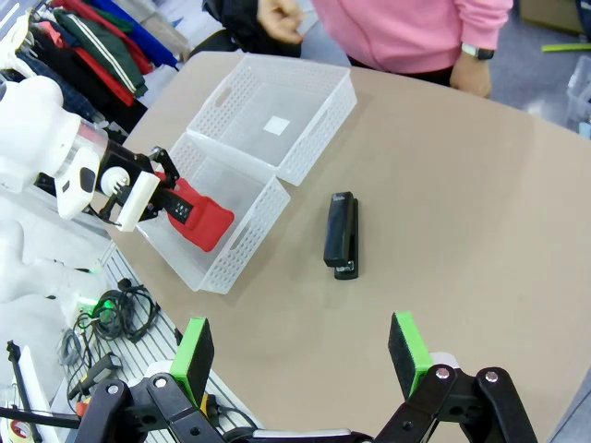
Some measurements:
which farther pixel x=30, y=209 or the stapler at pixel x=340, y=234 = pixel x=30, y=209
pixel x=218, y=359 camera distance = 49 cm
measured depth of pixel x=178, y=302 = 58 cm
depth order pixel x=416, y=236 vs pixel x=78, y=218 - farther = pixel x=78, y=218
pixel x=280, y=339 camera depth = 46 cm
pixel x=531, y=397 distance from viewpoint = 28 cm
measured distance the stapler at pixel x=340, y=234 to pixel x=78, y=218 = 221 cm
